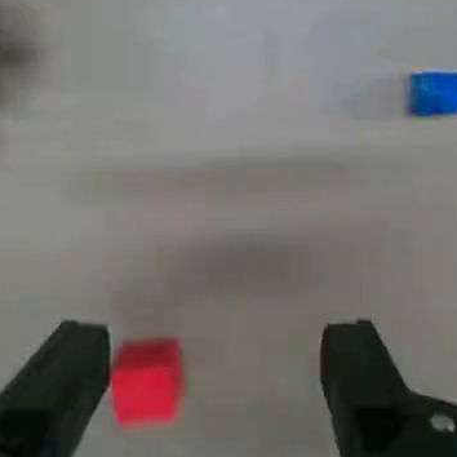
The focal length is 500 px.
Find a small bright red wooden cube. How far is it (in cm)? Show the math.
Location: (147, 372)
Opposite edges: (143, 341), (149, 422)
Size in pixels = √((149 - 143)² + (422 - 341)²) = 81 px
Real size ≈ 6.5 cm
Distance from the camera = focal length · real size / size in pixels = 500 · 6.5 / 81 = 40.1 cm
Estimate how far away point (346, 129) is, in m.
0.42
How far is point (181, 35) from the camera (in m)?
0.41
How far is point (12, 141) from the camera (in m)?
0.42
